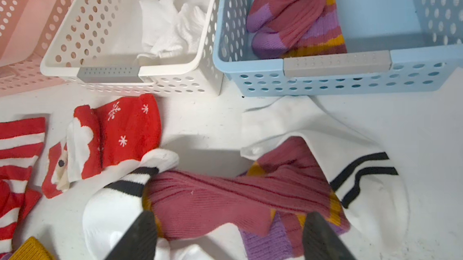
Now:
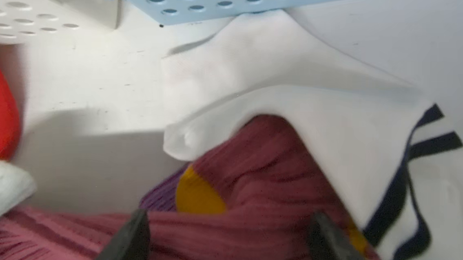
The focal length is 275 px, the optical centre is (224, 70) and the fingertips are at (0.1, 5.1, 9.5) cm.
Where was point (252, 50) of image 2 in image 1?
[290, 113]
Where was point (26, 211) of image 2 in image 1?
[175, 171]
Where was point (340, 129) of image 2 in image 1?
[325, 146]
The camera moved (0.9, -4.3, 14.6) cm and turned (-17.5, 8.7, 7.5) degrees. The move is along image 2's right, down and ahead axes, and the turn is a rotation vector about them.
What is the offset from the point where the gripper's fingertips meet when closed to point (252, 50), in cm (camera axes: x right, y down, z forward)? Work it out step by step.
In image 1: (290, 113)
Lens distortion: small, but non-square pixels can throw off triangulation
Depth ≈ 14.7 cm
Right of the camera = (x - centre x) · depth / focal length = (252 - 224) · 14.7 / 275 = 1.5 cm
Down from the camera = (y - centre y) · depth / focal length = (50 - 70) · 14.7 / 275 = -1.1 cm
From the fingertips = (right, down, depth) - fingertips = (1.5, -1.1, 14.7) - (0.1, 5.1, 9.5) = (1.4, -6.2, 5.2) cm
Between the fingers? no
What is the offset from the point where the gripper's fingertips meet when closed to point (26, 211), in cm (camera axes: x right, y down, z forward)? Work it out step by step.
In image 1: (175, 171)
Lens distortion: small
With the camera's turn undone = (175, 171) rotated by (17.5, -8.7, -7.5) degrees = (143, 93)
Parallax in y = 93 - 211 = -118 px
Pixels from centre = 93 - 70 = 23 px
Depth = (focal length · move down - pixels from centre · move ahead) / parallax = (275 · (-4.3) - 23 · 14.6) / (-118) = (-1182.5 - 335.8) / (-118) = -1518.3 / (-118) = 12.9 cm
Right of the camera ≈ -9.3 cm
Down from the camera ≈ 6.2 cm
From the fingertips = (right, down, depth) - fingertips = (-9.3, 6.2, 12.9) - (0.1, 5.1, 9.5) = (-9.4, 1.1, 3.4) cm
Between the fingers? no
